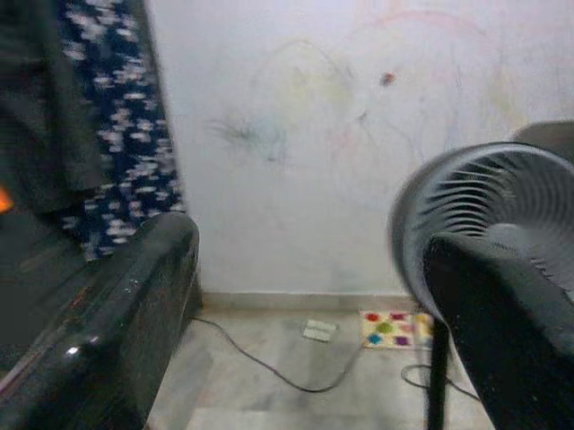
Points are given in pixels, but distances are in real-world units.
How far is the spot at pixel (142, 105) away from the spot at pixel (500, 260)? 98.0 centimeters
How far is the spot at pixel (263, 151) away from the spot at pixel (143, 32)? 48.3 centimeters
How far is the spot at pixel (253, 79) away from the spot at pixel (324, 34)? 24.5 centimeters
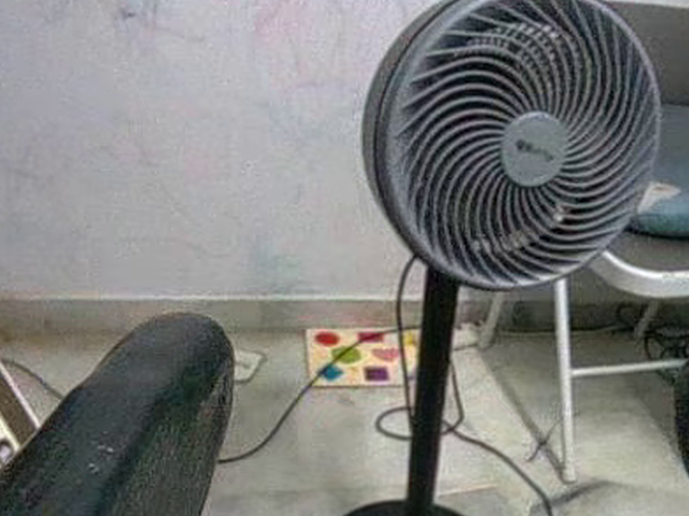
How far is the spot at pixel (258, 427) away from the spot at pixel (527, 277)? 69.3 centimeters
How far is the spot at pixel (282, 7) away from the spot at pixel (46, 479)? 123.2 centimeters
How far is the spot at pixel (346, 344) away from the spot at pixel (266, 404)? 23.0 centimeters
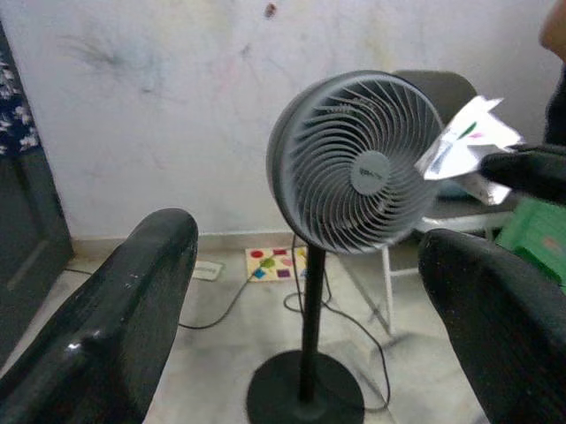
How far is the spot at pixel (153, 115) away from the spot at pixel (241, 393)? 82.3 centimeters
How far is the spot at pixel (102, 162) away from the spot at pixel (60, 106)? 19.2 centimeters
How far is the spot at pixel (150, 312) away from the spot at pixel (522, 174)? 24.4 centimeters
